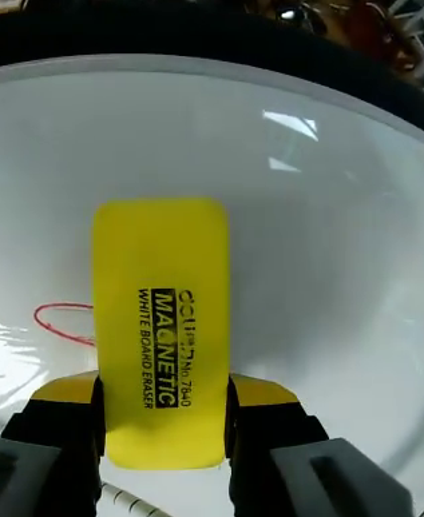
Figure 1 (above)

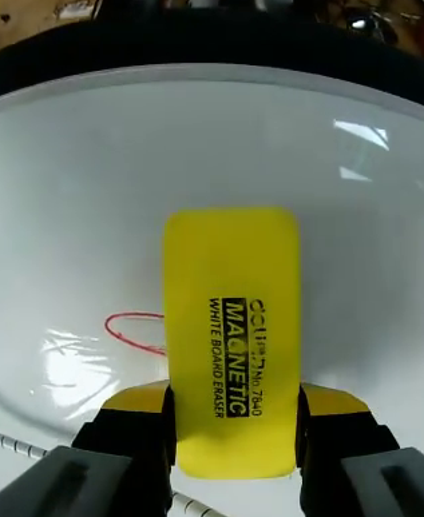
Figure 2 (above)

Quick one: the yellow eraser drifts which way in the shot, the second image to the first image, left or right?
left
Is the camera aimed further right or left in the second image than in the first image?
left
